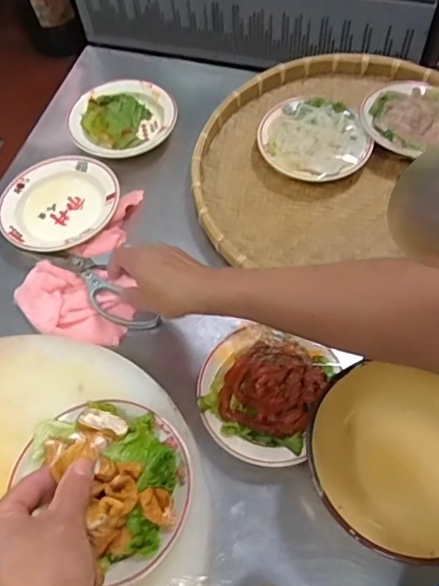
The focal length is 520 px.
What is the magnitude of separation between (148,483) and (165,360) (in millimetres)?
186

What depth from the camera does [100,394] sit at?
19.71 inches

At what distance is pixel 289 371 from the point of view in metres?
0.534

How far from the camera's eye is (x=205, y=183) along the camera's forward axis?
68.1cm

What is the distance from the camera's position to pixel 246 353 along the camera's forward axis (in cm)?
54.6

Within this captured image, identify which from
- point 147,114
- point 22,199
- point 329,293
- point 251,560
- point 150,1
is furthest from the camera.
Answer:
point 150,1

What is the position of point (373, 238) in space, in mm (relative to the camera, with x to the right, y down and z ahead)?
(187, -65, 628)

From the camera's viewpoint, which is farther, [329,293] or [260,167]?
[260,167]

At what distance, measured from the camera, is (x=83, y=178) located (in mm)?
674

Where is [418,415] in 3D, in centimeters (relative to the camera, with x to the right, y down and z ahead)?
(18.2, 11.1, 46.5)

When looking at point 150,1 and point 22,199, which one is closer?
point 22,199

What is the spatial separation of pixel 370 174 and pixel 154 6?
1.218 meters

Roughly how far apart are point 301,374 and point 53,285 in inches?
11.77

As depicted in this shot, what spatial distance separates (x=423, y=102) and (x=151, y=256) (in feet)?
1.468

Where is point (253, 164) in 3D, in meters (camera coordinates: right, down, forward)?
(0.047, -0.171, 0.702)

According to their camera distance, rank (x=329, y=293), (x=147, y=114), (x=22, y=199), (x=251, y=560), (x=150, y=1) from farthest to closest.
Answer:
(x=150, y=1)
(x=147, y=114)
(x=22, y=199)
(x=251, y=560)
(x=329, y=293)

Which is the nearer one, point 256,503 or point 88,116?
point 256,503

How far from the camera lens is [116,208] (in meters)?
0.646

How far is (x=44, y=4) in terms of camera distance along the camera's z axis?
1667 millimetres

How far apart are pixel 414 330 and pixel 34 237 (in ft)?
1.511

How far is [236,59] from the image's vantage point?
71.12 inches

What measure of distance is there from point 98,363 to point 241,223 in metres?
0.257

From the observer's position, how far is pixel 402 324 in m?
0.377
